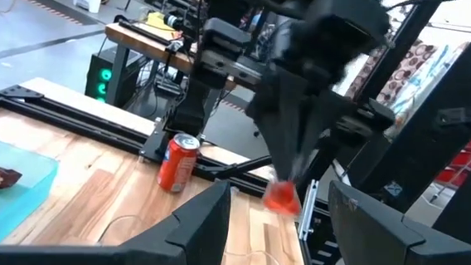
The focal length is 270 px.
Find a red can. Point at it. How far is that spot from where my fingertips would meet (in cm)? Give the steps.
Where the fingertips would meet: at (282, 194), depth ≈ 11.0 cm
Red can: at (177, 165), depth ≈ 56.3 cm
Forward = object depth - fingertip depth = 56.3 - 11.0 = 45.3 cm
Right of the fingertips ≈ -17.8 cm
Down from the fingertips ≈ 1.9 cm
Distance = √(forward² + right² + down²) = √(45.3² + (-17.8)² + 1.9²) = 48.7 cm
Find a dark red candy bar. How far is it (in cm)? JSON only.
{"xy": [4, 177], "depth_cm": 42.4}
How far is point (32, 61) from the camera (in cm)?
245.4
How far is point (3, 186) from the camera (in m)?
0.425
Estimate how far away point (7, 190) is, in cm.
43.0
